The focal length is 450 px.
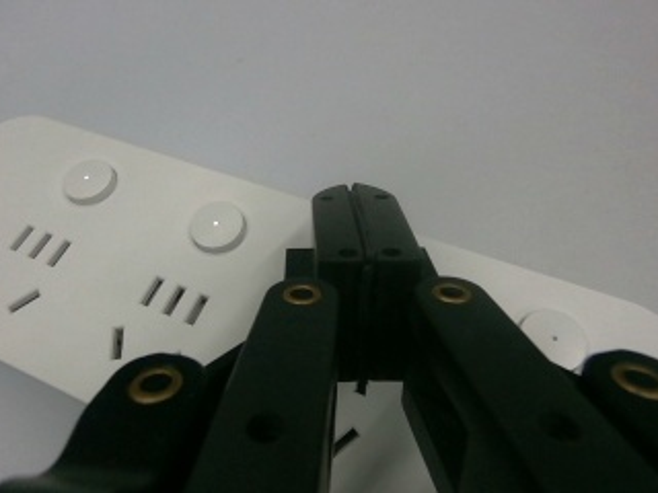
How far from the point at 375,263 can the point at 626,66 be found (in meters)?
0.18

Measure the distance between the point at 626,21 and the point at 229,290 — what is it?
0.22 meters

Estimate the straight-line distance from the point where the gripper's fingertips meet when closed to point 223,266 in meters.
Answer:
0.03

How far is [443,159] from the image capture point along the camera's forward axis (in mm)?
167

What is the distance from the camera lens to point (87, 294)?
11.0cm

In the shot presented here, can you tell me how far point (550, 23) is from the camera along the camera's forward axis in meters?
0.20

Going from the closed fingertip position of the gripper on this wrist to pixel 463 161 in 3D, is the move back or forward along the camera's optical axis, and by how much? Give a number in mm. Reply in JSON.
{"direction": "forward", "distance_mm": 58}

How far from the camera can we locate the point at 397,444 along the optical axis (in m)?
0.09

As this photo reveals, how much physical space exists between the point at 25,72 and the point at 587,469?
249mm

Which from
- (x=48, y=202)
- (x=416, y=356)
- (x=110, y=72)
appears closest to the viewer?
(x=416, y=356)

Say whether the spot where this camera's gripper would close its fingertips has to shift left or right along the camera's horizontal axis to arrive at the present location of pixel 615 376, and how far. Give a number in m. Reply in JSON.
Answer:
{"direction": "right", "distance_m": 0.036}

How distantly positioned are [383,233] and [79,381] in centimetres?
7.6

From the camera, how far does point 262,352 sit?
6.3 cm

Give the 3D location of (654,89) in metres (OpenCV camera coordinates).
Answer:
(0.131, -0.063, 0.181)

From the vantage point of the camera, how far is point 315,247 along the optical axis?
0.09 m

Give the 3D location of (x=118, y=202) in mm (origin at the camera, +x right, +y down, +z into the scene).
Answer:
(-60, -12, 125)

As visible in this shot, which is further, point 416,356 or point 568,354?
point 568,354

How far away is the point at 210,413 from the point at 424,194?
11.7 cm

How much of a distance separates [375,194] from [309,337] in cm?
5.2

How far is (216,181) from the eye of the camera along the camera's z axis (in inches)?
5.02

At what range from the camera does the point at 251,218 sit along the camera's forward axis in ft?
0.40

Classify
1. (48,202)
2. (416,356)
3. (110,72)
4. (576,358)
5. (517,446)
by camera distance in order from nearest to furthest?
(517,446), (416,356), (576,358), (48,202), (110,72)

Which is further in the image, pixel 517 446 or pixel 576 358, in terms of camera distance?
pixel 576 358

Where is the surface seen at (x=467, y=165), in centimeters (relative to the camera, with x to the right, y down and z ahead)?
(5.1, -3.0, 16.5)

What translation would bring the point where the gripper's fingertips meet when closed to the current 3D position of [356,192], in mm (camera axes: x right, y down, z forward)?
(4, -9, 4)

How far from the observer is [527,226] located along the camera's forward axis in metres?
0.15

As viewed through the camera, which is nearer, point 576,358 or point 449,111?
point 576,358
